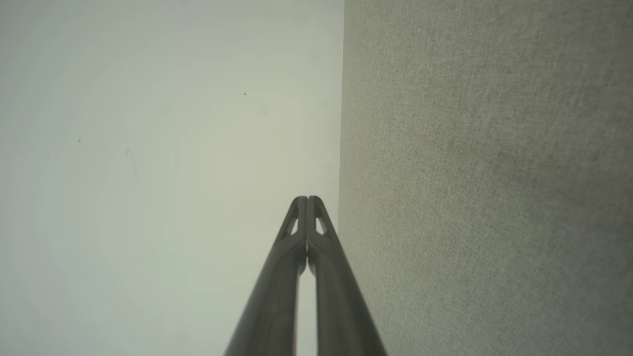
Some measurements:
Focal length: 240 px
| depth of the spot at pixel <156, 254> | 0.58 m. |
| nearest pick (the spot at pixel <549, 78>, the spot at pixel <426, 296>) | The spot at pixel <549, 78>. |
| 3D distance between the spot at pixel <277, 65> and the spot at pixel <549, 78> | 0.47 m. |
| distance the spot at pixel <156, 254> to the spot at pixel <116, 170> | 0.22 m. |
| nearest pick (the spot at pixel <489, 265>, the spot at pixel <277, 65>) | The spot at pixel <489, 265>. |
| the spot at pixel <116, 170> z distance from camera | 0.51 m. |
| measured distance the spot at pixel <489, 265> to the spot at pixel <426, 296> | 0.09 m. |
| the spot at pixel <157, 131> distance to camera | 0.50 m. |
